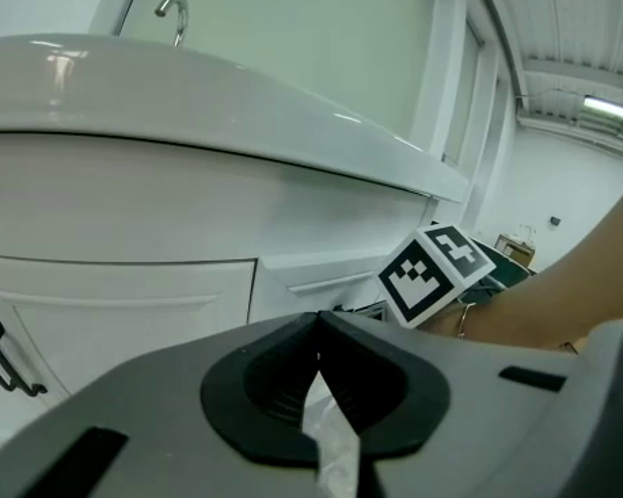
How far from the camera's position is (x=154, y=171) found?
108 mm

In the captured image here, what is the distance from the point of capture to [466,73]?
1150mm

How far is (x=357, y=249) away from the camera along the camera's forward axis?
0.869 feet

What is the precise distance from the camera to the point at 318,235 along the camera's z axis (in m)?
0.215

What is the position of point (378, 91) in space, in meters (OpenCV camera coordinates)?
(0.333, -0.771, 0.803)

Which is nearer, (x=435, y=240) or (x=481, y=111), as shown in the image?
(x=435, y=240)

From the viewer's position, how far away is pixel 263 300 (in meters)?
0.210

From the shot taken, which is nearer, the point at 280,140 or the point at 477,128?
the point at 280,140

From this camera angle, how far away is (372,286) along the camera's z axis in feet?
1.067

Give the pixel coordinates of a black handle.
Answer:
(0,354)

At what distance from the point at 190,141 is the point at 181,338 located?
0.188 meters

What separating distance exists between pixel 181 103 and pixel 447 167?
0.999ft

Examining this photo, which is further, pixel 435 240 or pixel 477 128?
pixel 477 128

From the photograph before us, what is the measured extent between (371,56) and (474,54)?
1648 mm

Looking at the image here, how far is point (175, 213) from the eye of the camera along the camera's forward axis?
130 mm

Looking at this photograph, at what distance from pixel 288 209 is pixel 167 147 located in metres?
0.107

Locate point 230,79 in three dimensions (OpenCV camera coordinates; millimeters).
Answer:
(-42, -85, 78)

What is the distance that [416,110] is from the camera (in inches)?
39.22
